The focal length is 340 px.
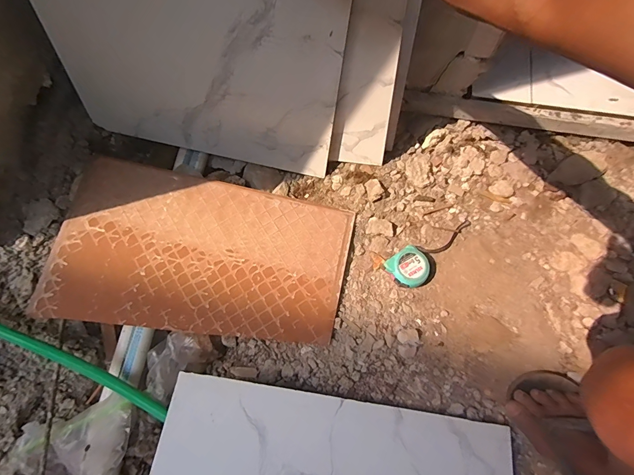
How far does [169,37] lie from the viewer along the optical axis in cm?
52.8

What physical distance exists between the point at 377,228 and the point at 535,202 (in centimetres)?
30.6

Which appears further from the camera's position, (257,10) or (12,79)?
(12,79)

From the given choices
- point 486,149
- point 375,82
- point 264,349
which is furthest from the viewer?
point 486,149

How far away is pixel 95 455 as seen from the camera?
19.90 inches

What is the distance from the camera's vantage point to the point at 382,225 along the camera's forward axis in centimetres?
61.9

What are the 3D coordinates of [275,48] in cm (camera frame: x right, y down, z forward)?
(-6.1, -27.9, 51.0)

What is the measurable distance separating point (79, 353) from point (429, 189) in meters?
0.69

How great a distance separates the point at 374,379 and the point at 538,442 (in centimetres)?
24.4

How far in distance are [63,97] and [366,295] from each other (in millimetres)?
719

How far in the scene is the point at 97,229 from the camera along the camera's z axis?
590mm

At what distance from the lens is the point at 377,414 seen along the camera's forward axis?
50.4 centimetres

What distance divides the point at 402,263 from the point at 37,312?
1.975 feet

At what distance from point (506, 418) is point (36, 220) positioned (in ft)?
2.83

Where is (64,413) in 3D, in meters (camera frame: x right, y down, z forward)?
(-0.430, 0.300, 0.578)

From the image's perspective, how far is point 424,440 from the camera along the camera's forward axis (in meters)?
0.49

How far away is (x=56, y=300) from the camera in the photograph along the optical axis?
21.88 inches

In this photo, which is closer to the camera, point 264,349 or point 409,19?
point 409,19

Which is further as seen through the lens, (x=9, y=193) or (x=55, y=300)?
(x=9, y=193)

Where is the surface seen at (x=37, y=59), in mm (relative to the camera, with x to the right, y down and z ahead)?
(-514, -328, 628)

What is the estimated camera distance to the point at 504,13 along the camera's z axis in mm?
244

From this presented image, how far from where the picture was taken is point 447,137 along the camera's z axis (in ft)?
2.23

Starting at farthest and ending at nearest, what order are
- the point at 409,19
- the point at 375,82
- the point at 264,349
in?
1. the point at 264,349
2. the point at 375,82
3. the point at 409,19
